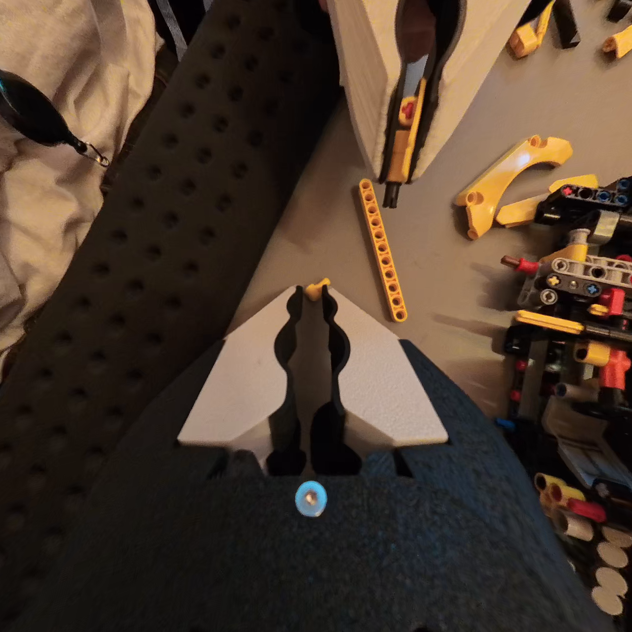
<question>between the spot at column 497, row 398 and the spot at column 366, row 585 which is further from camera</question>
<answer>the spot at column 497, row 398</answer>
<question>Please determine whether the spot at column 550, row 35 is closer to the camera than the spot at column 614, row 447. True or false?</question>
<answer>false</answer>
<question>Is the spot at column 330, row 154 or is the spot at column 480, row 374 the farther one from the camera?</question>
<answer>the spot at column 330, row 154</answer>
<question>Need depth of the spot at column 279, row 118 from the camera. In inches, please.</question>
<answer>6.1 inches</answer>
